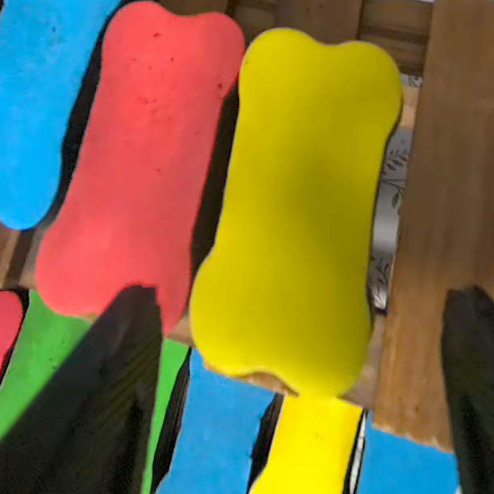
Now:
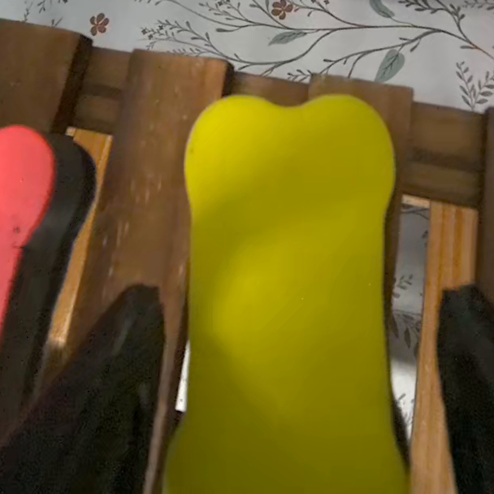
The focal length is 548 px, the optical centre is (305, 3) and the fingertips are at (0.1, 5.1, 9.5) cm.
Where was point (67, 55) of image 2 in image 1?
out of view
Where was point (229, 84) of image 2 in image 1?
out of view
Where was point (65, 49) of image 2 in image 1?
out of view
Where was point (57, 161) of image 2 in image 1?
[245, 39]
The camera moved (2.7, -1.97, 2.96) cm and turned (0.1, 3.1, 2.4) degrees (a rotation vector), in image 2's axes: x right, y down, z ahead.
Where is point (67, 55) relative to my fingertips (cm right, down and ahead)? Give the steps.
Match in image 1: out of view, so can't triangulate
Depth by eye ≈ 13.6 cm
Right of the camera = (x − centre x) × depth ÷ focal length = (67 − 305) × 13.6 ÷ 548 = -5.9 cm
Down from the camera = (y − centre y) × depth ÷ focal length = (55 − 3) × 13.6 ÷ 548 = 1.3 cm
From the fingertips = (right, down, depth) − fingertips = (-5.9, 1.3, 13.6) − (0.1, 5.1, 9.5) = (-6.0, -3.8, 4.1) cm
Would the fingertips close on that exact spot? no
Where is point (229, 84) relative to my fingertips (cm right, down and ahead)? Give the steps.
Match in image 1: out of view, so can't triangulate
Depth by eye ≈ 13.3 cm
Right of the camera ≈ -1.8 cm
Down from the camera ≈ 1.8 cm
From the fingertips = (right, down, depth) − fingertips = (-1.8, 1.8, 13.3) − (0.1, 5.1, 9.5) = (-1.9, -3.3, 3.8) cm
Would the fingertips close on that exact spot? no
